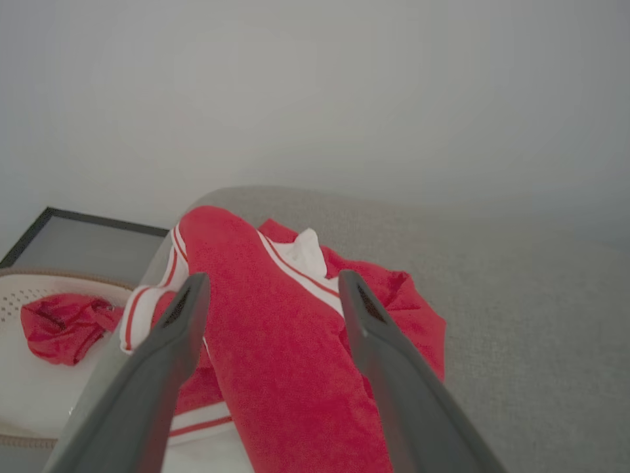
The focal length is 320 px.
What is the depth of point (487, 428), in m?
0.215
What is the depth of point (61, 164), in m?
0.649
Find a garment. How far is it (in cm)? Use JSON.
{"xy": [65, 319], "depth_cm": 52.8}
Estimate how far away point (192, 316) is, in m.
0.088
